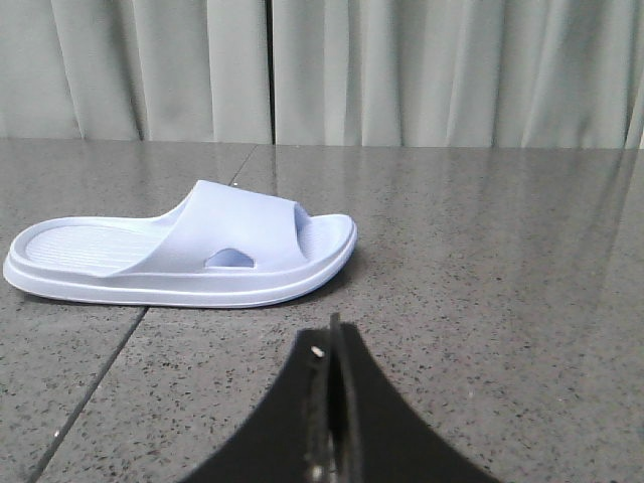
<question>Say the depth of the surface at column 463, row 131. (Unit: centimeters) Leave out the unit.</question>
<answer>71.5</answer>
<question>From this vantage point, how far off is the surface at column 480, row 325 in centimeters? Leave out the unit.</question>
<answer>30.1</answer>
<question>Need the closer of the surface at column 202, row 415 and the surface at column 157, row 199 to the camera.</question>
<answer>surface at column 202, row 415</answer>
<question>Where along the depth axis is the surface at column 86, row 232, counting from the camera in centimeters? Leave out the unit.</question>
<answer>36.2</answer>
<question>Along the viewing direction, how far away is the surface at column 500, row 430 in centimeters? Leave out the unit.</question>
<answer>22.3</answer>
